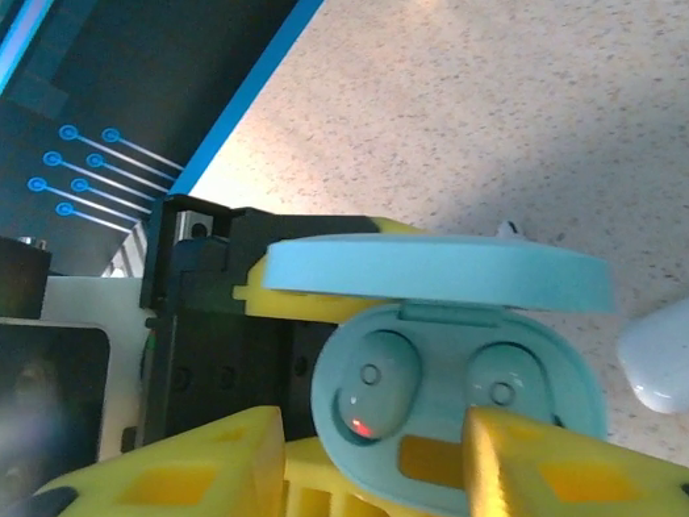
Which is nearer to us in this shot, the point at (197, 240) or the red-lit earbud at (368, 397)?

The closer one is the red-lit earbud at (368, 397).

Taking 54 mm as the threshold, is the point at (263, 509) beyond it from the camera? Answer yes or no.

yes

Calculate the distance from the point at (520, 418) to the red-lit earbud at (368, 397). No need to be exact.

About 3 cm, straight-line.

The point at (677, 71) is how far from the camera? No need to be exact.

Close to 28 cm.

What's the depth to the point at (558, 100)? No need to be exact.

Roughly 33 cm.

